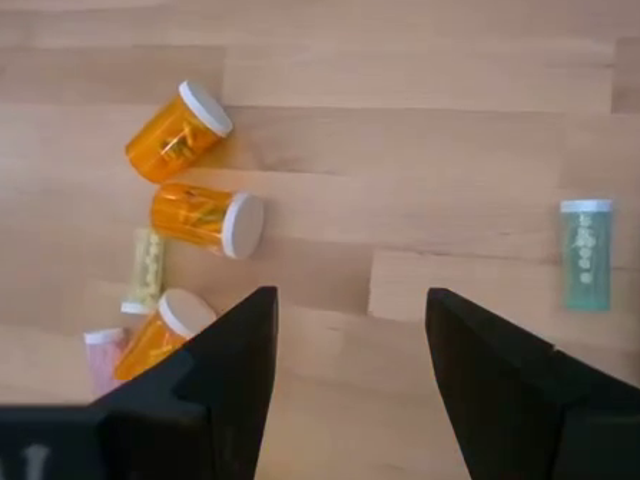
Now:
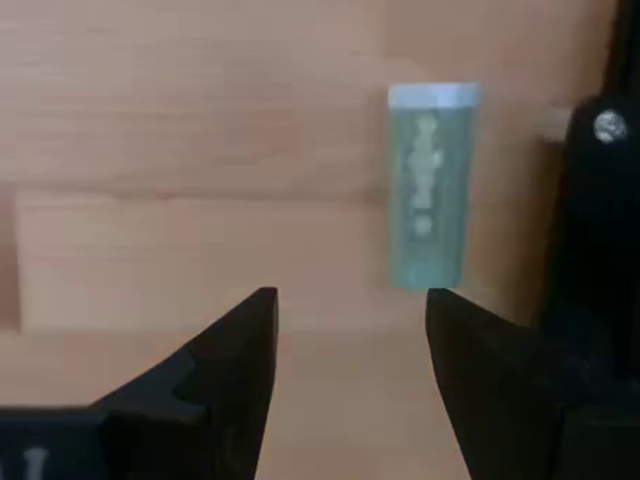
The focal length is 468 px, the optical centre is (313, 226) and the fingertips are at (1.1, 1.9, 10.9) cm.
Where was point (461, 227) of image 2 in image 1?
[608, 279]
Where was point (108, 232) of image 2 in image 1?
[414, 270]
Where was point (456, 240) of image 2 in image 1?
[605, 286]
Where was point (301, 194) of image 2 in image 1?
[513, 257]
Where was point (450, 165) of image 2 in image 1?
[599, 244]
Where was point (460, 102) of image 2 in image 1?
[600, 208]
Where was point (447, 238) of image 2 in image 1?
[600, 285]
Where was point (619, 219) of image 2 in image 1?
out of view
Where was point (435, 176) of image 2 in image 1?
[592, 251]
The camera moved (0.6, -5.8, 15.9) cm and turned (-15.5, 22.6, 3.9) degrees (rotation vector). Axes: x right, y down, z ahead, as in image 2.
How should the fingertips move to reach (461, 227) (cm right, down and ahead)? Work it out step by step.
Same point in image 1: (608, 279)
Lens distortion: small
Without the rotation = (608, 279) rotated by (15.5, -22.6, -3.9) degrees = (392, 140)
Parallax in y = 140 - 227 = -87 px
Pixels from centre = 140 - 226 = -86 px
Depth = (focal length * move down - pixels from centre * move ahead) / parallax = (468 * (-5.8) - (-86) * 15.9) / (-87) = (-2714.4 - (-1367.4)) / (-87) = -1347 / (-87) = 15.5 cm
Right of the camera = (x - centre x) * depth / focal length = (461 - 313) * 15.5 / 468 = 4.9 cm
Down from the camera = (y - centre y) * depth / focal length = (227 - 226) * 15.5 / 468 = 0.0 cm
Offset = (right, down, depth) - fingertips = (4.9, 0.0, 15.5) - (1.1, 1.9, 10.9) = (3.8, -1.9, 4.6) cm
Is that point where the fingertips would close? no
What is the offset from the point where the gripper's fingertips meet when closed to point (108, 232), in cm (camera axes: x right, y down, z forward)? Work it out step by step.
Same point in image 1: (414, 270)
Lens distortion: small
Without the rotation = (414, 270) rotated by (15.5, -22.6, -3.9) degrees = (224, 140)
Parallax in x = 224 - 108 = 116 px
Pixels from centre = 224 - 313 = -89 px
Depth = (focal length * move right - pixels from centre * move ahead) / parallax = (468 * 0.6 - (-89) * 15.9) / 116 = (280.8 - (-1415.1)) / 116 = 1695.9 / 116 = 14.6 cm
Right of the camera = (x - centre x) * depth / focal length = (108 - 313) * 14.6 / 468 = -6.4 cm
Down from the camera = (y - centre y) * depth / focal length = (232 - 226) * 14.6 / 468 = 0.2 cm
Offset = (right, down, depth) - fingertips = (-6.4, 0.2, 14.6) - (1.1, 1.9, 10.9) = (-7.5, -1.7, 3.7) cm
Is that point where the fingertips would close? no
